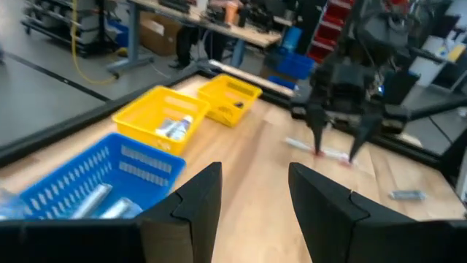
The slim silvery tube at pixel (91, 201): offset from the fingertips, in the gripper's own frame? Left 7.1 inches, then down 4.5 inches, then forward 5.4 inches.
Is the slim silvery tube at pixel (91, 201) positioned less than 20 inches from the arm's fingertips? Yes.
